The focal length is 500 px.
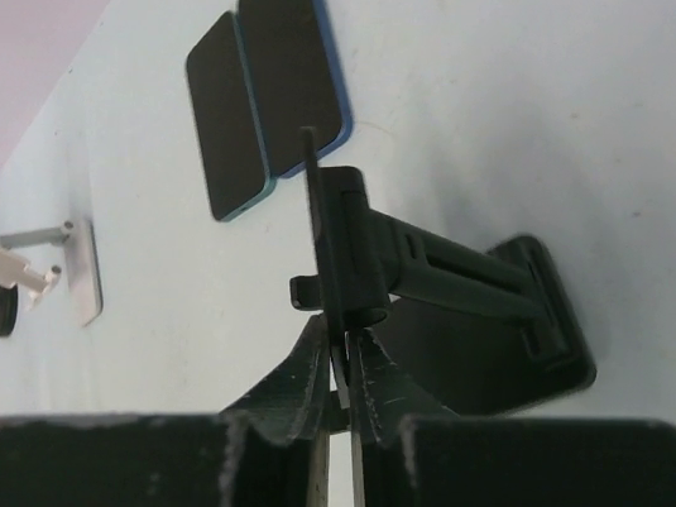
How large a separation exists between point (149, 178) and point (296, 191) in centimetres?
19.8

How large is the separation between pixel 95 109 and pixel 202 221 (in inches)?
10.10

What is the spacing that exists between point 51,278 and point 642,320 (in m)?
0.506

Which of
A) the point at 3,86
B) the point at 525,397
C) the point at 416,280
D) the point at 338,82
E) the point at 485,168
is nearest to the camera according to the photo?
the point at 416,280

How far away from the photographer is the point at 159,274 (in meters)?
0.433

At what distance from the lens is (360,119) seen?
0.285 meters

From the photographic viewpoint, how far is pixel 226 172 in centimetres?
36.0

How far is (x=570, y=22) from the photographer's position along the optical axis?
0.684ft

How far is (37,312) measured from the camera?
2.119 ft

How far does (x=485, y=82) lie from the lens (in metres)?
0.233

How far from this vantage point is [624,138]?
0.630ft

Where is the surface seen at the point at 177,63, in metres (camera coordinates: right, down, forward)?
(-0.138, -0.162, 0.429)

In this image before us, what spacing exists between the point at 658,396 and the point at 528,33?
0.527 feet

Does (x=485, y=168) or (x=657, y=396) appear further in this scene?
(x=485, y=168)

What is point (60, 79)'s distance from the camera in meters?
0.622

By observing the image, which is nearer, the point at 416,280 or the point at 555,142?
the point at 416,280

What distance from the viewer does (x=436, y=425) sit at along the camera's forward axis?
3.4 centimetres

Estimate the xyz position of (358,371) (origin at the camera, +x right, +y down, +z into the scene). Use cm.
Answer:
(0.4, 2.4, 9.9)

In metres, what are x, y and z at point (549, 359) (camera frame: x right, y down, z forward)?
(0.083, 0.042, 0.191)

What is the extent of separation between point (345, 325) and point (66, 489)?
9.6 centimetres

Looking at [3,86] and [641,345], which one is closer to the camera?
[641,345]

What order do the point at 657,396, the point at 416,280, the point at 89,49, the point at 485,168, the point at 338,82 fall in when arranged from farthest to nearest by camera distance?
the point at 89,49 > the point at 338,82 > the point at 485,168 > the point at 657,396 > the point at 416,280

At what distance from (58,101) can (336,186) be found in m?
0.615
